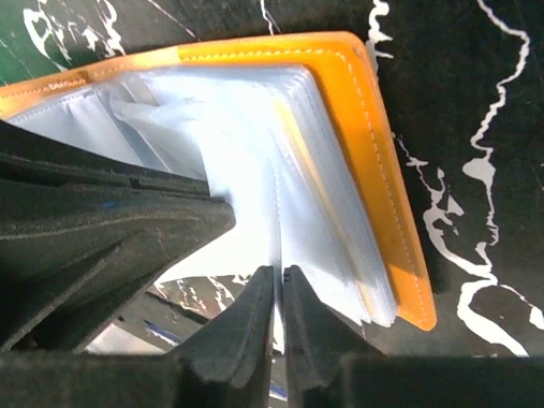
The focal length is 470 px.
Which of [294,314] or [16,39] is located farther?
[16,39]

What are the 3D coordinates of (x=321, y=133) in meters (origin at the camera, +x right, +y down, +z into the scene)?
(0.011, -0.016, 0.108)

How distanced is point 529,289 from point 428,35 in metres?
0.078

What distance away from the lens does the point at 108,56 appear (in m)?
0.151

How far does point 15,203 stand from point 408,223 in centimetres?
9.5

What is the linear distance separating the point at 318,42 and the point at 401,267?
7.0cm

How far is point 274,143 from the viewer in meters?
0.115

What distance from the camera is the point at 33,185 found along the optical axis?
120mm

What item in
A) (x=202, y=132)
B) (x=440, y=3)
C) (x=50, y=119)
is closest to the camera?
(x=440, y=3)

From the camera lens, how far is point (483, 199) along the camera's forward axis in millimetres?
111

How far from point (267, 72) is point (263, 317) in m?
0.054

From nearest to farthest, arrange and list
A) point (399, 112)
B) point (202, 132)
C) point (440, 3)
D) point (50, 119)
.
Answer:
point (440, 3), point (399, 112), point (202, 132), point (50, 119)

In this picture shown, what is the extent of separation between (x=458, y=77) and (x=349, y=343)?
5.6cm

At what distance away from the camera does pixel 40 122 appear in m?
0.162

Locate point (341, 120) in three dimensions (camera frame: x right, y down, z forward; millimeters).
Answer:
(16, -19, 107)

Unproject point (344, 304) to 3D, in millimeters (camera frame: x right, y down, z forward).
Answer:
(24, 34, 155)

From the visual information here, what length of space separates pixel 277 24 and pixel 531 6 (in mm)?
52

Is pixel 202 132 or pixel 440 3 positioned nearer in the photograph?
pixel 440 3

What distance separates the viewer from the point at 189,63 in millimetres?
128

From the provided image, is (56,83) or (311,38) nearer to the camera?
(311,38)

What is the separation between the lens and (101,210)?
12.1cm

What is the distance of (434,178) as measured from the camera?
115 millimetres

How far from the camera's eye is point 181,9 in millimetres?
118
